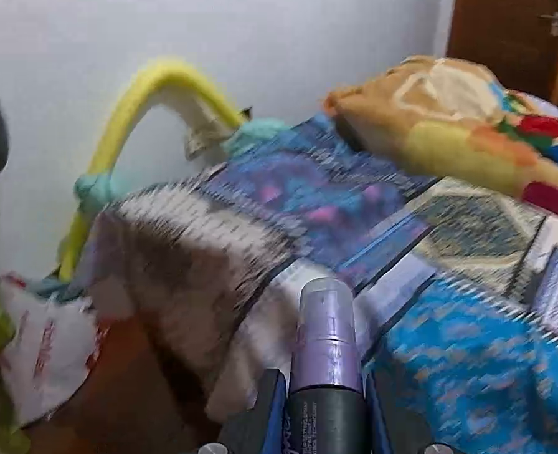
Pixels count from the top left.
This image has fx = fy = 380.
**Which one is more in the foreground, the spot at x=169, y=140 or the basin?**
I don't see any basin in this image.

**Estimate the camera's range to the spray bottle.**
Roughly 0.095 m from the viewpoint.

